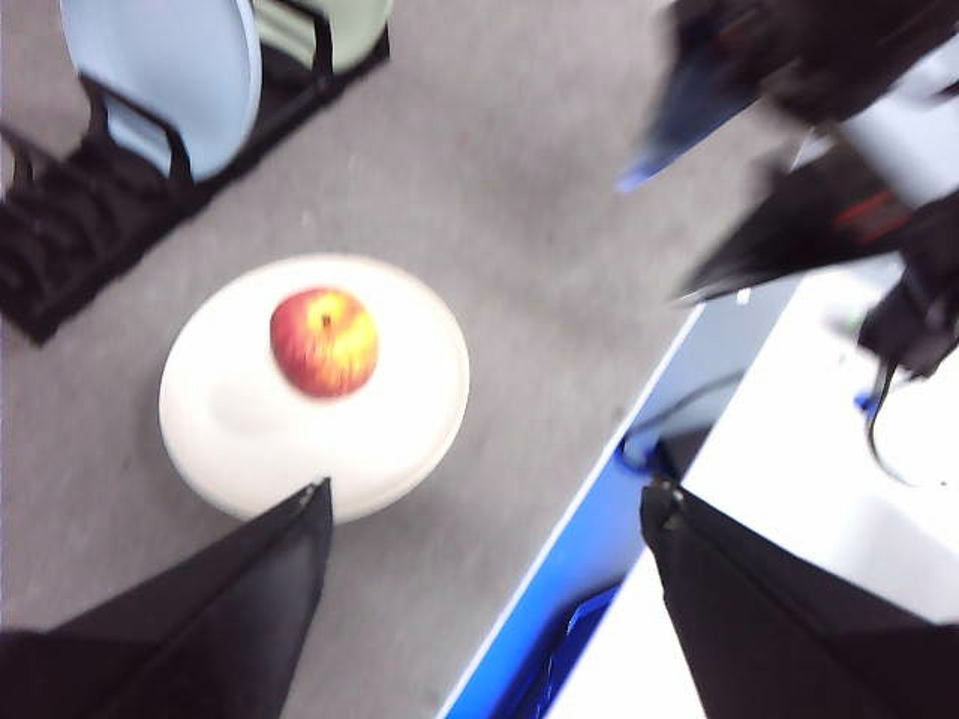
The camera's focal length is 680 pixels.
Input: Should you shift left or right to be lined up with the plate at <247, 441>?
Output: Left
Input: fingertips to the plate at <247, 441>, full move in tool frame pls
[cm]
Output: 16.0 cm left, then 13.6 cm down, then 28.9 cm forward
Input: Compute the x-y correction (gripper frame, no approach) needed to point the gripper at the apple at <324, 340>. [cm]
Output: 10.4 cm left, then 6.6 cm down
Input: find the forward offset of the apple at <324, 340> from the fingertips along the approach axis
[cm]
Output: About 29.0 cm
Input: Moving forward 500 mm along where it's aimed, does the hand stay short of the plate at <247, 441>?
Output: No
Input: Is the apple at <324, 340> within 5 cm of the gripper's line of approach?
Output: No
